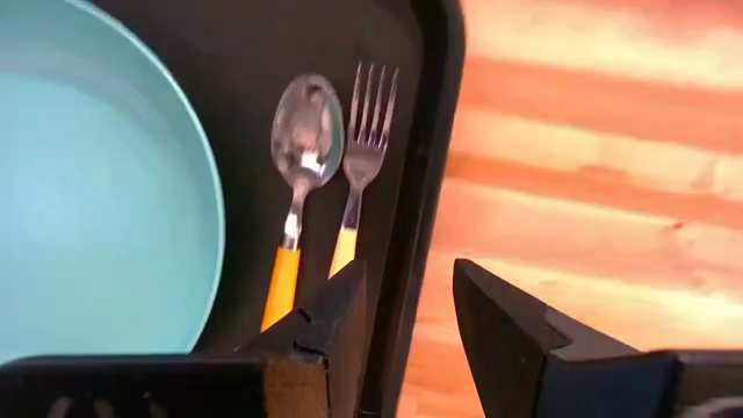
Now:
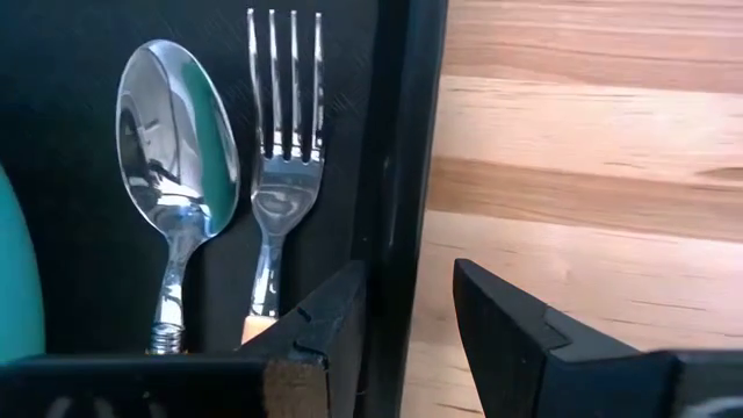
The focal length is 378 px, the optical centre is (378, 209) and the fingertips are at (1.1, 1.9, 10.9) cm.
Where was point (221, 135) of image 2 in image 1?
[337, 131]
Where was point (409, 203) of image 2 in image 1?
[435, 175]
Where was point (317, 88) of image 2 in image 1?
[389, 109]
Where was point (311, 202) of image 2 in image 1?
[378, 169]
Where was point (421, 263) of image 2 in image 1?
[440, 206]
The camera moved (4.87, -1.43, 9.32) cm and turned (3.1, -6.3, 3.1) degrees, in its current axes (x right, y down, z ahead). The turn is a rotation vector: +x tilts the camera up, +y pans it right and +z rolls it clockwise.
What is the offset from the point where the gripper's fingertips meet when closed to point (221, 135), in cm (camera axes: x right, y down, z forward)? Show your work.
Same point in image 1: (337, 131)
Lens distortion: small
With the camera's turn undone = (337, 131) rotated by (-3.1, 6.3, -3.1) degrees = (375, 154)
Disparity in x = 375 - 221 = 154 px
Pixels from centre = 375 - 378 = -3 px
Depth = (focal length * move right - pixels from centre * move ahead) / disparity = (378 * 4.87 - (-3) * 9.32) / 154 = (1840.86 - (-27.96)) / 154 = 1868.82 / 154 = 12.1 cm
Right of the camera = (x - centre x) * depth / focal length = (221 - 378) * 12.1 / 378 = -5.0 cm
Down from the camera = (y - centre y) * depth / focal length = (135 - 209) * 12.1 / 378 = -2.4 cm
Offset = (right, down, depth) - fingertips = (-5.0, -2.4, 12.1) - (1.1, 1.9, 10.9) = (-6.1, -4.3, 1.2) cm
Between the fingers? no
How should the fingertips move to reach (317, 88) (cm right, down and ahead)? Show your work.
Same point in image 1: (389, 109)
Lens distortion: small
With the camera's turn undone = (389, 109) rotated by (-3.1, 6.3, -3.1) degrees = (426, 128)
Disparity in x = 426 - 317 = 109 px
Pixels from centre = 426 - 378 = 48 px
Depth = (focal length * move right - pixels from centre * move ahead) / disparity = (378 * 4.87 - 48 * 9.32) / 109 = (1840.86 - 447.36) / 109 = 1393.5 / 109 = 12.8 cm
Right of the camera = (x - centre x) * depth / focal length = (317 - 378) * 12.8 / 378 = -2.1 cm
Down from the camera = (y - centre y) * depth / focal length = (88 - 209) * 12.8 / 378 = -4.1 cm
Offset = (right, down, depth) - fingertips = (-2.1, -4.1, 12.8) - (1.1, 1.9, 10.9) = (-3.2, -6.0, 1.9) cm
Between the fingers? no
